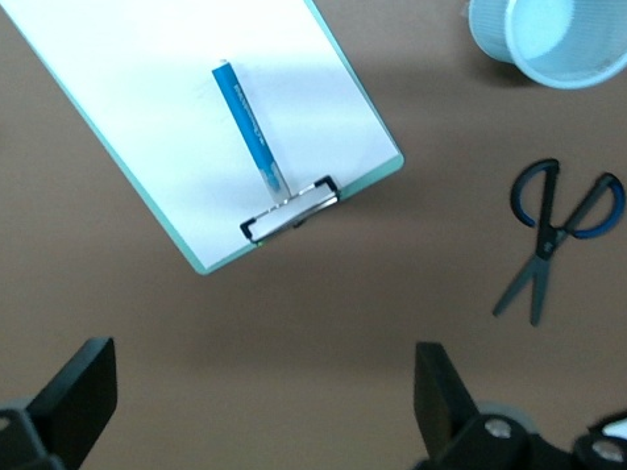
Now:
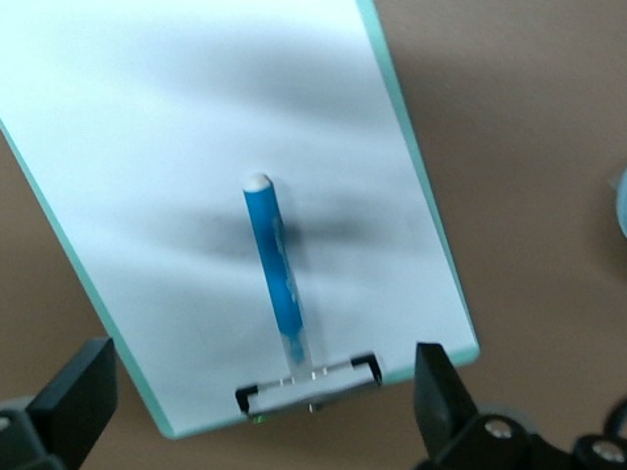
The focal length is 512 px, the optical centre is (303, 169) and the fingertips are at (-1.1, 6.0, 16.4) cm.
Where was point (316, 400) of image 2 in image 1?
[298, 219]
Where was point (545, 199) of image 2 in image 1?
[420, 35]
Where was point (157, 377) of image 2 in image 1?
[185, 228]
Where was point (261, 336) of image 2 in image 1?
[249, 181]
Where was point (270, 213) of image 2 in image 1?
[232, 82]
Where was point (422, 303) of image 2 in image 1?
[354, 131]
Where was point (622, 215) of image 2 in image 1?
[474, 33]
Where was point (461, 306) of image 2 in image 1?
[381, 127]
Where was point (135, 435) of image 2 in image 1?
[179, 278]
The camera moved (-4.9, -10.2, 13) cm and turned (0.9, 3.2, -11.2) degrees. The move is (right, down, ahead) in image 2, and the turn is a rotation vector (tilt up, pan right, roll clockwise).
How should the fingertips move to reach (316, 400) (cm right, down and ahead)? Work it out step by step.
Match in image 1: (298, 219)
Lens distortion: small
Without the rotation = (298, 219) rotated by (-0.9, -3.2, 11.2) degrees = (259, 222)
Disparity in y = 222 − 400 = -178 px
Pixels from centre = 222 − 169 = 53 px
Depth = (focal length × move down − pixels from centre × move ahead) / disparity = (512 × (-10.2) − 53 × 13) / (-178) = (-5222.4 − 689) / (-178) = -5911.4 / (-178) = 33.2 cm
Right of the camera = (x − centre x) × depth / focal length = (316 − 303) × 33.2 / 512 = 0.8 cm
Down from the camera = (y − centre y) × depth / focal length = (400 − 169) × 33.2 / 512 = 15.0 cm
Offset = (right, down, depth) − fingertips = (0.8, 15.0, 33.2) − (-1.1, 6.0, 16.4) = (1.9, 9.0, 16.8) cm
Would closing now pinch that exact spot? no
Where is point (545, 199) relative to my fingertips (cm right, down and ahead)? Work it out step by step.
Match in image 1: (420, 35)
Lens distortion: small
Without the rotation = (420, 35) rotated by (-0.9, -3.2, 11.2) degrees = (413, 67)
Disparity in x = 413 − 545 = -132 px
Pixels from centre = 413 − 303 = 110 px
Depth = (focal length × move right − pixels from centre × move ahead) / disparity = (512 × (-4.9) − 110 × 13) / (-132) = (-2508.8 − 1430) / (-132) = -3938.8 / (-132) = 29.8 cm
Right of the camera = (x − centre x) × depth / focal length = (545 − 303) × 29.8 / 512 = 14.1 cm
Down from the camera = (y − centre y) × depth / focal length = (199 − 169) × 29.8 / 512 = 1.7 cm
Offset = (right, down, depth) − fingertips = (14.1, 1.7, 29.8) − (-1.1, 6.0, 16.4) = (15.2, -4.3, 13.4) cm
Would closing now pinch that exact spot? no
